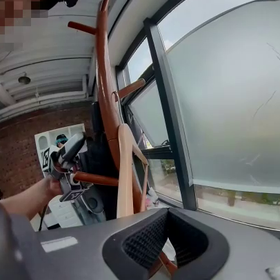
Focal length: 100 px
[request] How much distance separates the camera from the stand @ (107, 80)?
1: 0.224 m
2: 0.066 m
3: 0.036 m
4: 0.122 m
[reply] 1
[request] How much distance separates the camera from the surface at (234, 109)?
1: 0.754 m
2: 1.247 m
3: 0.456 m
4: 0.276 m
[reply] 3
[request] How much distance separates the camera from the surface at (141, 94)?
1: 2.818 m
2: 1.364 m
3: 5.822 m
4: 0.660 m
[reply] 2
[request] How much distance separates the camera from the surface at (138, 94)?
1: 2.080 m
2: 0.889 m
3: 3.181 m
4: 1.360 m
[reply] 4
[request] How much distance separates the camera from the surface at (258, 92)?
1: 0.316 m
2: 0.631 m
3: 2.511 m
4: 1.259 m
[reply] 1
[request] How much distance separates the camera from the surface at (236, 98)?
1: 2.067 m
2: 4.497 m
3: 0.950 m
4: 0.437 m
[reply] 4
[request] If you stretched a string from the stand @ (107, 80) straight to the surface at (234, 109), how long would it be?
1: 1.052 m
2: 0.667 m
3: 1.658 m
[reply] 2
